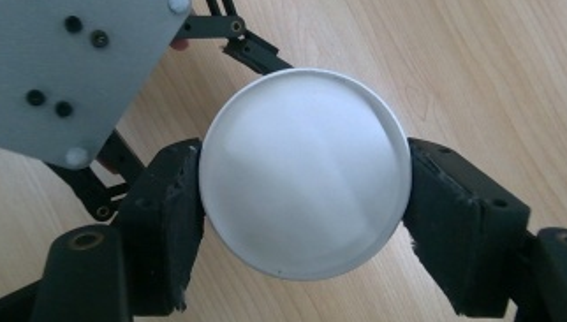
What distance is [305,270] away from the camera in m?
0.093

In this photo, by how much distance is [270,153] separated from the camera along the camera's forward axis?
3.68 inches

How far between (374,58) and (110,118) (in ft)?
0.756

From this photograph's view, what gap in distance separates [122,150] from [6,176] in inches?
7.55

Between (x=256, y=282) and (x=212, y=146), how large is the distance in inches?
9.31

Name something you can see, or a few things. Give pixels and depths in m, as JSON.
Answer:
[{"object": "top cup", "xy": [301, 173], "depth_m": 0.093}]

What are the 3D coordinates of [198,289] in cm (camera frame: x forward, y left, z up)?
(30.5, 6.8, -10.2)

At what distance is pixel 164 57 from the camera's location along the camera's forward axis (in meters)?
0.294

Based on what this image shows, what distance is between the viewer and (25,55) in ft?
0.338

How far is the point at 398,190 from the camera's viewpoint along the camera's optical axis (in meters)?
0.094

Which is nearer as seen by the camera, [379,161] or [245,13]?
[379,161]

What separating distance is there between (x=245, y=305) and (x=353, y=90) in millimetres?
256

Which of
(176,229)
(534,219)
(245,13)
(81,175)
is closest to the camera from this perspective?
(176,229)

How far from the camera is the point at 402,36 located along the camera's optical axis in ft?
0.994

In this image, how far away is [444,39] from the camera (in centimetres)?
30.5

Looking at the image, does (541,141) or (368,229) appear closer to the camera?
(368,229)

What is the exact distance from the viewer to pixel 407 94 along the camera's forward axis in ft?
1.003

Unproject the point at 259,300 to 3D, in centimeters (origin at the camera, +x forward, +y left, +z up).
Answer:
(30.8, 1.9, -11.0)
